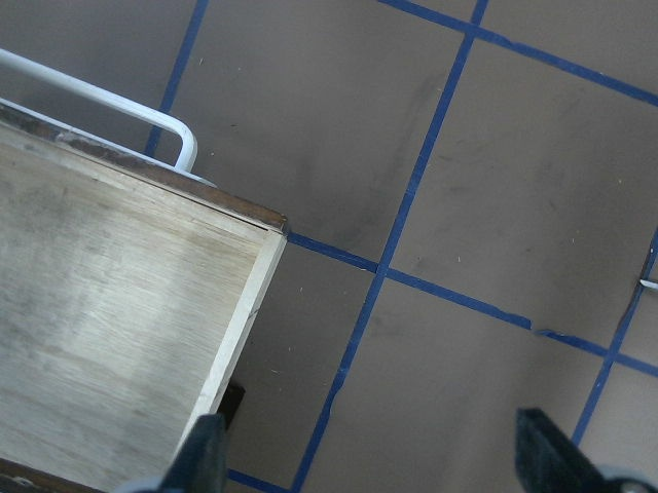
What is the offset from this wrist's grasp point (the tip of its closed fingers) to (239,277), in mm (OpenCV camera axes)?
(-77, -37, 179)

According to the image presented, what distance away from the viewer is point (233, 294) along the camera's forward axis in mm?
339

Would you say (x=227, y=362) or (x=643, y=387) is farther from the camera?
(x=643, y=387)

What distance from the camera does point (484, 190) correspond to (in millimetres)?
453

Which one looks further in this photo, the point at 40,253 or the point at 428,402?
the point at 428,402

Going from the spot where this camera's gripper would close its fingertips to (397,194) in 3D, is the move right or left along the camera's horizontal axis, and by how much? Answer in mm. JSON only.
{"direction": "right", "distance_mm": 51}

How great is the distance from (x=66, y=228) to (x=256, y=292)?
0.153 m

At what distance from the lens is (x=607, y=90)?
447 mm

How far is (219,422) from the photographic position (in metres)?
0.139

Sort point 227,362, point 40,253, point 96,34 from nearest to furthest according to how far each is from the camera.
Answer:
point 227,362 < point 40,253 < point 96,34

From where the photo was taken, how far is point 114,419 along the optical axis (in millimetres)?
332

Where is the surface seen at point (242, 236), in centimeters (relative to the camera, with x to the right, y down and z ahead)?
(-6.1, -0.8, 33.3)

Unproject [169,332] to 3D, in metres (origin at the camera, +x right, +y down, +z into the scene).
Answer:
(-0.113, 0.059, 0.336)

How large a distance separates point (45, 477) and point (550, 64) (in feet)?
1.650

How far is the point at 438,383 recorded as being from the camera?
1.523 ft

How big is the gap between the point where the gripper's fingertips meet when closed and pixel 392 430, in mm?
333

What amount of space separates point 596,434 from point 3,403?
20.24 inches

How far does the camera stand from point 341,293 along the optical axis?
0.459 metres

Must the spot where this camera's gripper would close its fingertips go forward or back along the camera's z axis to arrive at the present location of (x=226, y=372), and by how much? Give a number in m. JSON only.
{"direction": "forward", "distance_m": 0.136}

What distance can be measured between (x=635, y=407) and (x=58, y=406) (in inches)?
20.08

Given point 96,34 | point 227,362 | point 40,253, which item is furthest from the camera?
point 96,34

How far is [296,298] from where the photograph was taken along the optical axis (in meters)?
0.459

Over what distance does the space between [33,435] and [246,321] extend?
0.179 metres

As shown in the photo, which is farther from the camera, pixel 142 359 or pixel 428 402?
pixel 428 402

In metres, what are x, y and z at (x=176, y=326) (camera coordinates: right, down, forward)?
(-0.109, 0.055, 0.337)

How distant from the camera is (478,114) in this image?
448 millimetres

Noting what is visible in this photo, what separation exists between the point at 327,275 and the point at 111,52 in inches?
11.44
